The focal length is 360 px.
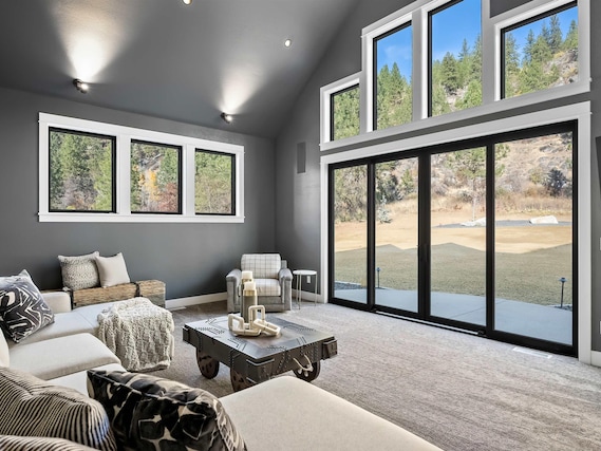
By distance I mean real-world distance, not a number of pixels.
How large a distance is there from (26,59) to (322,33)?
13.0 ft

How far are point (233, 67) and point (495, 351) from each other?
5.03 m

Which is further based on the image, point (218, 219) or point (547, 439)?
point (218, 219)

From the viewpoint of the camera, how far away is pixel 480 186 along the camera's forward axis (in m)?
4.26

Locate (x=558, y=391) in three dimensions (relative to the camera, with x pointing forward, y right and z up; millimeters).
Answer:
(2755, 1980, -1273)

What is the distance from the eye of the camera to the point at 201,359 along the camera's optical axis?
305cm

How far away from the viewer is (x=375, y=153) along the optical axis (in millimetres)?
5257

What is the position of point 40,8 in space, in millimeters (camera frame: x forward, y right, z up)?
(3786, -2712, 2261)

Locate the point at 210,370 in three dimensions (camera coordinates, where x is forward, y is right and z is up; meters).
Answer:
(3.03, -0.75, -1.21)

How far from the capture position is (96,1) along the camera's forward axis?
3923mm

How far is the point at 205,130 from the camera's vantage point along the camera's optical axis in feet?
19.9

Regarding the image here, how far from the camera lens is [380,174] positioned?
17.6 ft

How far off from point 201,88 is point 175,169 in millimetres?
1336

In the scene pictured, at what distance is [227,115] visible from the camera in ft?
19.8

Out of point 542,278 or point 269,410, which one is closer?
point 269,410

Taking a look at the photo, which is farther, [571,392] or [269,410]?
[571,392]

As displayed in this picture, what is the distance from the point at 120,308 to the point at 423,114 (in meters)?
4.20

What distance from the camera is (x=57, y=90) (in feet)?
15.1

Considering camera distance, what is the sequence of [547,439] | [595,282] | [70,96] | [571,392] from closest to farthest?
[547,439], [571,392], [595,282], [70,96]

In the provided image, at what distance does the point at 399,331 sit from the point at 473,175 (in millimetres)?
2071

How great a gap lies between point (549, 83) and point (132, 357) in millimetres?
4790

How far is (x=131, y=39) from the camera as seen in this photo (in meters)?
4.43

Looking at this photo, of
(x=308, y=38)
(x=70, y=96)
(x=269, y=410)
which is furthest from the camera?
(x=308, y=38)
